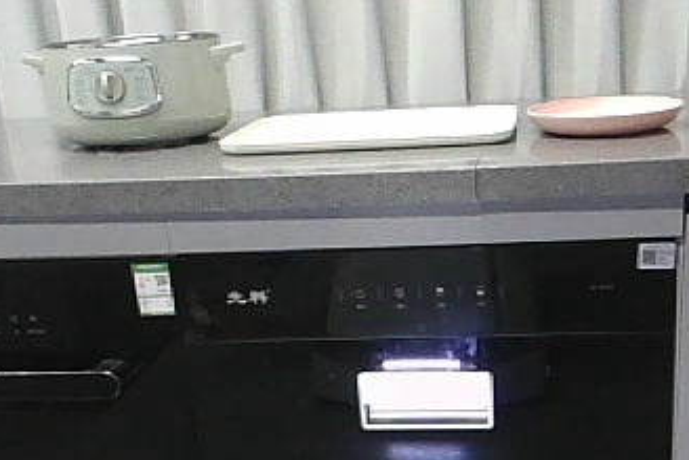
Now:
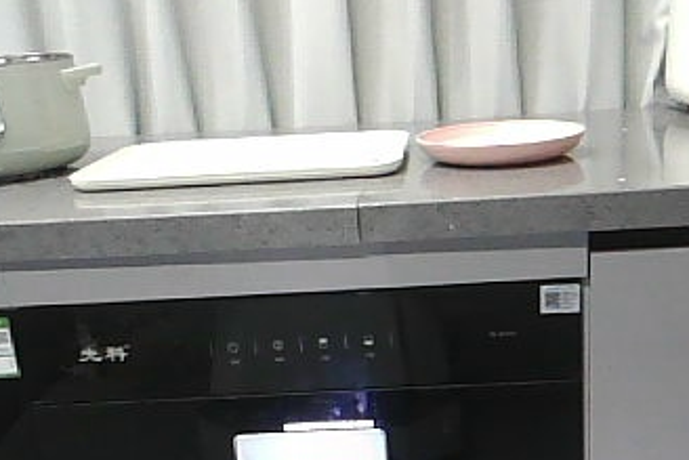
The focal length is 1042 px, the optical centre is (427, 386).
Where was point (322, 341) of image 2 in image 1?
[439, 290]
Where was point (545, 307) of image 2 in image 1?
[641, 263]
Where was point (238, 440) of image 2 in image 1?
[361, 377]
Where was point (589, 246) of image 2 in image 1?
[685, 208]
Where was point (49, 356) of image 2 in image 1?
[201, 297]
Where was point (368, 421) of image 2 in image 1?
[476, 363]
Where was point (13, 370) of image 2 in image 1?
[170, 309]
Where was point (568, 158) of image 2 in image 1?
[666, 130]
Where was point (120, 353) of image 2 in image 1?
[262, 297]
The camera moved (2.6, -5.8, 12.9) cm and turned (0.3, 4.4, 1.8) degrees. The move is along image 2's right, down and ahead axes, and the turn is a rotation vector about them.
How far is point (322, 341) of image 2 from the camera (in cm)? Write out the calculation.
Same point in image 1: (439, 290)
Lens distortion: small
With the camera's turn undone = (439, 290) rotated by (-0.3, -4.4, -1.8) degrees = (356, 296)
Disparity in y = 296 - 341 = -45 px
Pixels from centre = 296 - 386 = -90 px
Depth = (focal length · move down - pixels from centre · move ahead) / disparity = (1042 · (-5.8) - (-90) · 12.9) / (-45) = (-6043.6 - (-1161)) / (-45) = -4882.6 / (-45) = 108.5 cm
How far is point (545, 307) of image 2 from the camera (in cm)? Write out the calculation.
Same point in image 1: (641, 263)
Lens distortion: small
With the camera's turn undone = (641, 263) rotated by (-0.3, -4.4, -1.8) degrees = (555, 265)
Disparity in y = 265 - 307 = -42 px
Pixels from centre = 265 - 386 = -121 px
Depth = (focal length · move down - pixels from centre · move ahead) / disparity = (1042 · (-5.8) - (-121) · 12.9) / (-42) = (-6043.6 - (-1560.9)) / (-42) = -4482.7 / (-42) = 106.7 cm
